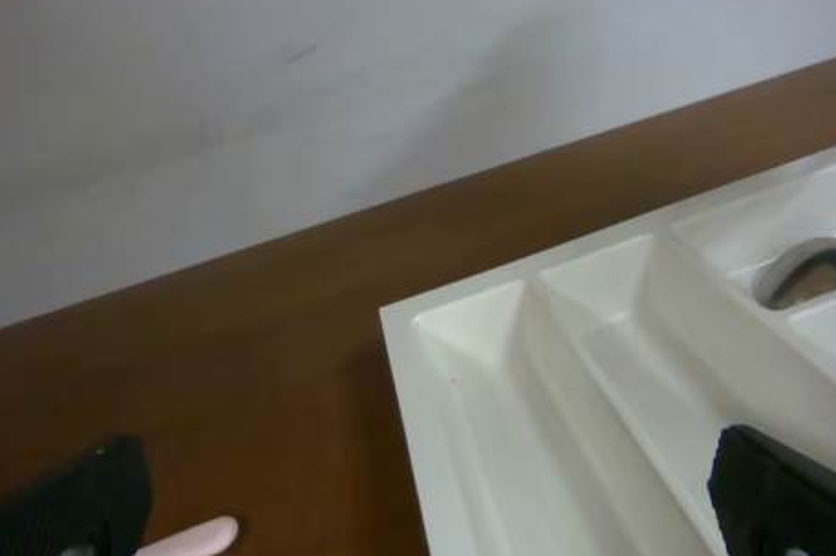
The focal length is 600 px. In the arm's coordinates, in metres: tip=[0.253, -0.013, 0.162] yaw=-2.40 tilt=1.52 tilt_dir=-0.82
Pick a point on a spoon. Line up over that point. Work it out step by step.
Spoon: at (825, 264)
Going straight down, the gripper lands: below the image
Offset right in the image ≈ 0.194 m
Offset up in the image ≈ 0.231 m
Image right, in the arm's axes = (cos(yaw), sin(yaw)) = (cos(-2.40), sin(-2.40)) = (-0.737, -0.675)
Image up, in the arm's axes = (-sin(yaw), cos(yaw)) = (0.675, -0.737)
Move = offset right × image right + offset up × image up = 0.194 × (-0.737, -0.675) + 0.231 × (0.675, -0.737) = (0.013, -0.301) m
Target = tip + move = (0.253, -0.013) + (0.013, -0.301) = (0.266, -0.314) m
Length of the move = √(0.013² + (-0.301)²) = 0.301 m
Lined up already (within 0.02 m)? 0.301 ≥ 0.02, so no
